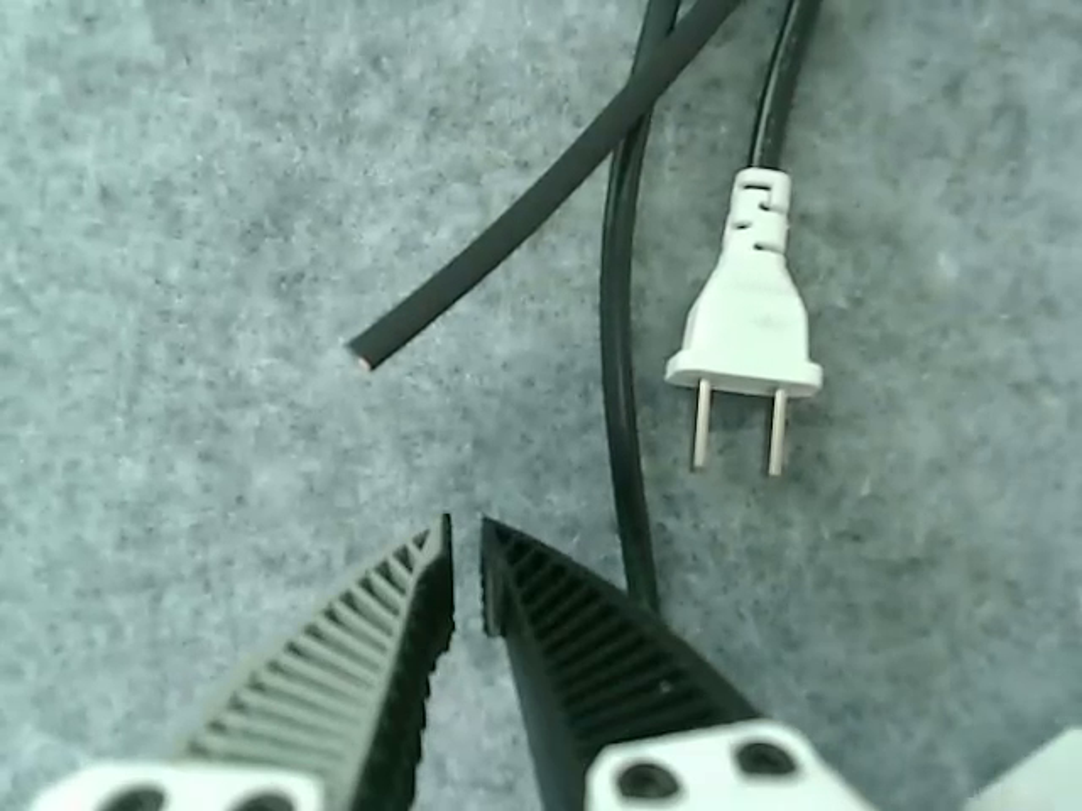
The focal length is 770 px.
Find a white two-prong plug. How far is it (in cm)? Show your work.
Position in the image: (746, 333)
Edge pixels: (695, 304), (808, 345)
Size in pixels = sqrt((808 - 695)**2 + (345 - 304)**2) = 120 px
True size ~ 2.1 cm
Depth = focal length * true size / size in pixels = 770 * 2.1 / 120 = 13.5 cm
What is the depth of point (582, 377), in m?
0.148
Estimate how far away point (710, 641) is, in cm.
14.9
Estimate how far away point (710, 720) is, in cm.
8.0
